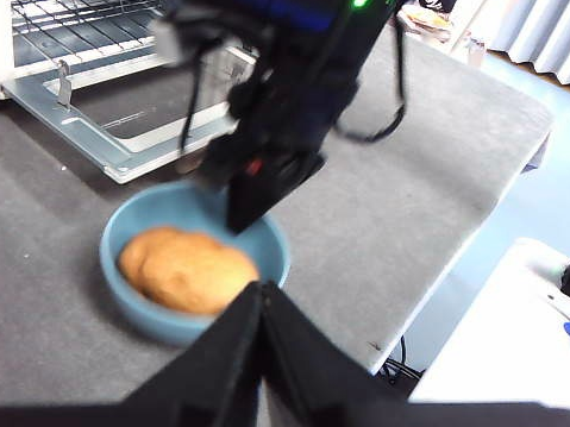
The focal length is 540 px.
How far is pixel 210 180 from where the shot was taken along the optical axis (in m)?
0.356

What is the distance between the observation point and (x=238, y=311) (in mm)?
112

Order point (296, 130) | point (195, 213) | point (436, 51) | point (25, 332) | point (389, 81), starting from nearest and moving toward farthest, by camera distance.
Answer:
1. point (296, 130)
2. point (25, 332)
3. point (195, 213)
4. point (389, 81)
5. point (436, 51)

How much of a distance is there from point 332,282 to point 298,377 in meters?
0.364

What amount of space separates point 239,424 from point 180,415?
1.60 inches

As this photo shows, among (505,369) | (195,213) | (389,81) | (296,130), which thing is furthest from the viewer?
(389,81)

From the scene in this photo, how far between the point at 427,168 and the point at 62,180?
0.388 meters

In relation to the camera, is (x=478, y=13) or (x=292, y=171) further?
(x=478, y=13)

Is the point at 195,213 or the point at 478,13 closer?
the point at 195,213

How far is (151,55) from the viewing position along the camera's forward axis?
573 mm

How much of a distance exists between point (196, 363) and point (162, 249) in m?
0.259

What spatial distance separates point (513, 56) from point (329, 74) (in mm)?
3395

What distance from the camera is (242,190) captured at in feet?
1.158

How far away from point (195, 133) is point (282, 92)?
0.605ft

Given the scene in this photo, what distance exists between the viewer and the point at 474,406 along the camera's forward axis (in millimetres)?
58

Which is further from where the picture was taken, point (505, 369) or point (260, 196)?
point (505, 369)

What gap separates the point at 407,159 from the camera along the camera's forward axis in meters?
0.618

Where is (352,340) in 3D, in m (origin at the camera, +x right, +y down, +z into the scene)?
(0.050, 0.095, 0.409)

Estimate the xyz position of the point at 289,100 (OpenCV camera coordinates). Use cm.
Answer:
(0.3, -6.5, 30.7)

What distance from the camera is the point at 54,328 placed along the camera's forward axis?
34.9cm

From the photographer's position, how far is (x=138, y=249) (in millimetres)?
341

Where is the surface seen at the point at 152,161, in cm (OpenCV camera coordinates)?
(-10.7, -4.2, 43.0)

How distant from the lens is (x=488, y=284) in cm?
49.9
